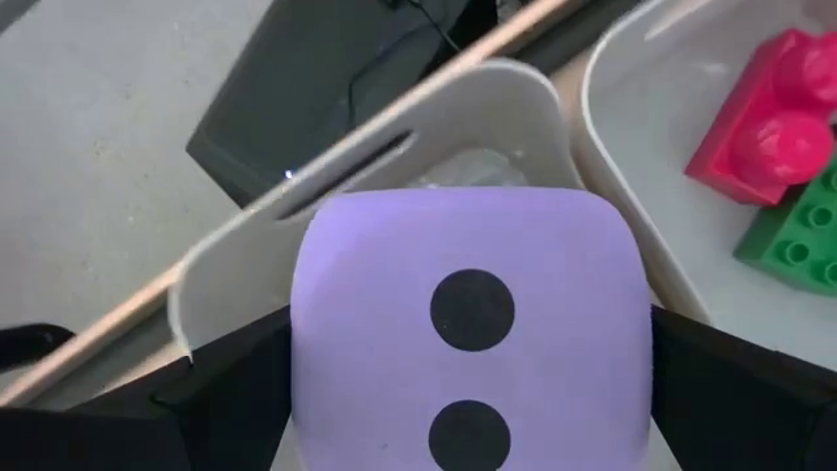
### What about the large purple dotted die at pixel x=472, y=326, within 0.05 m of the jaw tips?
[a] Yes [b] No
a

